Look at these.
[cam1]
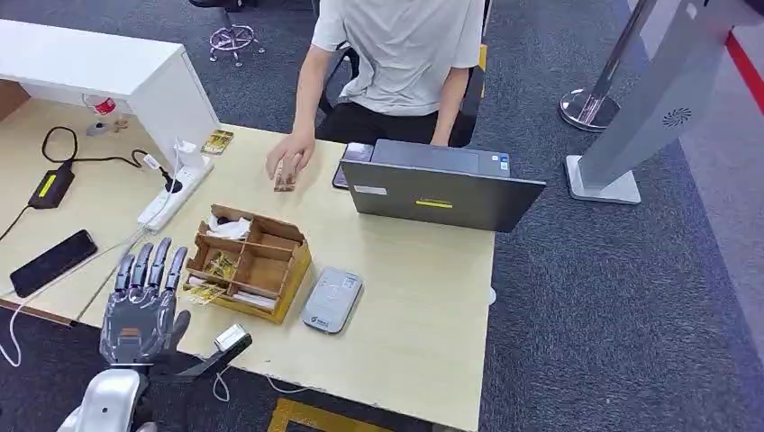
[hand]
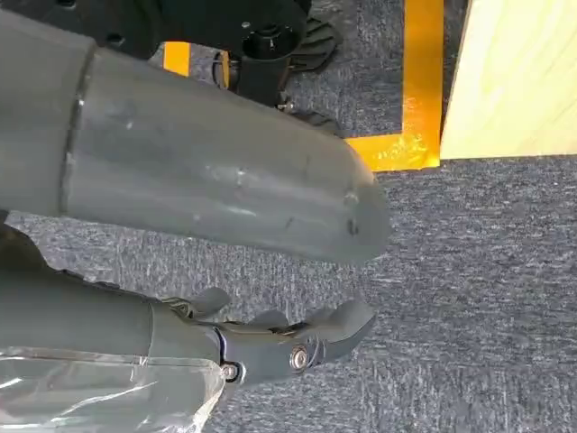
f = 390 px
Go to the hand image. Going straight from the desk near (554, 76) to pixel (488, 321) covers 15.2 inches.
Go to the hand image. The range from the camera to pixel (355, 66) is 27.7 inches.
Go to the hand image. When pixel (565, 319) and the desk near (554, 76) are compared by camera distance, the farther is pixel (565, 319).
